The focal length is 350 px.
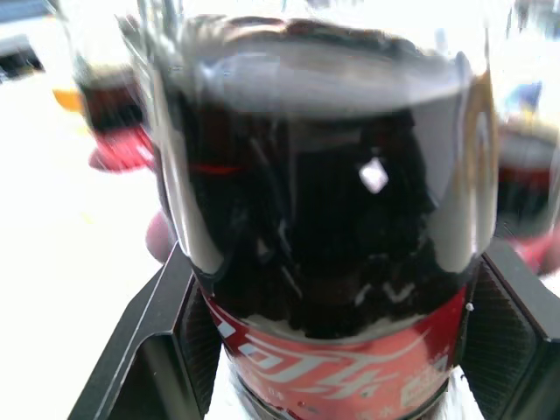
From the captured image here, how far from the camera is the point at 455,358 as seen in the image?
0.067m

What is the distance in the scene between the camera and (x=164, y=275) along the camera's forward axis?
69mm

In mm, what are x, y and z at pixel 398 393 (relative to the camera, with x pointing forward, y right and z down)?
(61, 22, 33)

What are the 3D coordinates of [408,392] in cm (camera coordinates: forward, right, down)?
(6.2, 2.4, 3.3)

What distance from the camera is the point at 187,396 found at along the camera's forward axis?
63 millimetres

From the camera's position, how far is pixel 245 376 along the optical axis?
6.6 cm

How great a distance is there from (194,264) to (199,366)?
2.1cm

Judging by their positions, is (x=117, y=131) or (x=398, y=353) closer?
(x=398, y=353)

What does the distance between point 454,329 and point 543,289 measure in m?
0.018

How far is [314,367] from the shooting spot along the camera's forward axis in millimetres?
56

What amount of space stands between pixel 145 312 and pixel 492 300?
64 mm

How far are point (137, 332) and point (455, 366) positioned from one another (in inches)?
2.42

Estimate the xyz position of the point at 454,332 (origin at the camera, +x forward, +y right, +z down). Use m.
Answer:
(0.063, 0.033, 0.022)

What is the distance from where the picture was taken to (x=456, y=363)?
6.9 cm

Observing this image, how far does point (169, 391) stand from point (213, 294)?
0.020m

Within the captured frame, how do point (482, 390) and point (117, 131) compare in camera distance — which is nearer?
point (482, 390)

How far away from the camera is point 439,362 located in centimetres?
6.3

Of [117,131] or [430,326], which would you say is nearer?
[430,326]

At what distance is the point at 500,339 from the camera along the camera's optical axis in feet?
0.205

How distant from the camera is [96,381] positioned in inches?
2.11

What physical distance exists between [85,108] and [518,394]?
217mm
